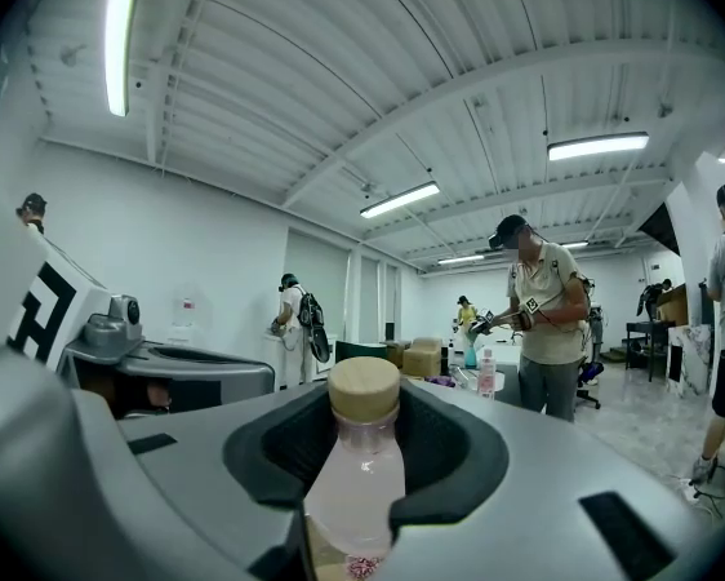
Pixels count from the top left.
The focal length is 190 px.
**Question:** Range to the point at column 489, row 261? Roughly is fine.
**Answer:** 409 centimetres.

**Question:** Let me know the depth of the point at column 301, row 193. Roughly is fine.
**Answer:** 232 centimetres.

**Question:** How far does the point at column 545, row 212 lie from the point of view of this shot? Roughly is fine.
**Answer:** 243 centimetres.

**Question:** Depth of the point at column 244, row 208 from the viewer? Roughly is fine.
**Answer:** 243 centimetres.

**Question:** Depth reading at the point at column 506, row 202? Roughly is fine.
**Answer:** 220 centimetres.

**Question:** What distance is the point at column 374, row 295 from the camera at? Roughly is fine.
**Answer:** 455 centimetres.

